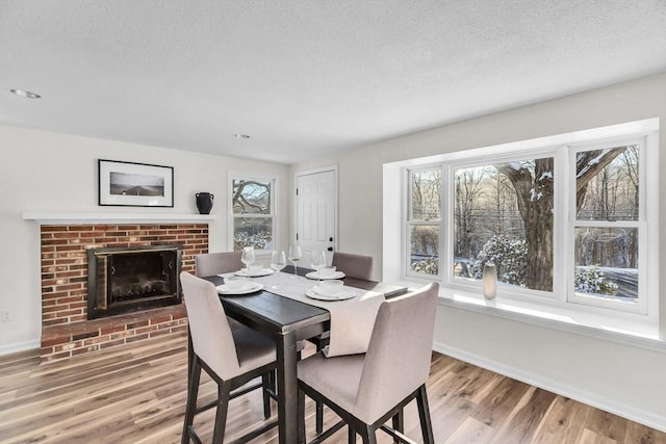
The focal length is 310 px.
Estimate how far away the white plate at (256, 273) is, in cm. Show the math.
Opposite edges: (234, 274), (273, 270)
True span ≈ 30.7 cm
Apparent span = √((273 - 234)² + (274 - 270)²) = 39 px
Depth = focal length · true span / apparent span = 310 · 30.7 / 39 = 244.0 cm
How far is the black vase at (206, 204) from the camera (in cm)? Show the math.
Opposite edges: (204, 191), (204, 215)
True span ≈ 28.8 cm
Apparent span = 215 - 191 = 24 px
Depth = focal length · true span / apparent span = 310 · 28.8 / 24 = 372.0 cm
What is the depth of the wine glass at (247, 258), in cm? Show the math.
Opposite edges: (248, 246), (248, 274)
True span ≈ 20.5 cm
Apparent span = 274 - 246 = 28 px
Depth = focal length · true span / apparent span = 310 · 20.5 / 28 = 227.0 cm
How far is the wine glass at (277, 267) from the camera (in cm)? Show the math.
Opposite edges: (277, 250), (277, 288)
True span ≈ 27.9 cm
Apparent span = 288 - 250 = 38 px
Depth = focal length · true span / apparent span = 310 · 27.9 / 38 = 227.6 cm
